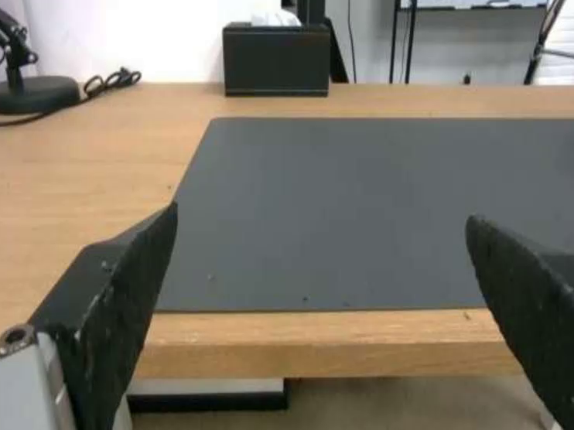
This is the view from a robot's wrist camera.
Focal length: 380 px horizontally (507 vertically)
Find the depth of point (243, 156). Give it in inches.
19.0 inches.

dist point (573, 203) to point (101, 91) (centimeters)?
78.4 centimeters.

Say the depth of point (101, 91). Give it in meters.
0.757 meters.

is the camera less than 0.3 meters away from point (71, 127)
No.

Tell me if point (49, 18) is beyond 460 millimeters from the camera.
Yes.

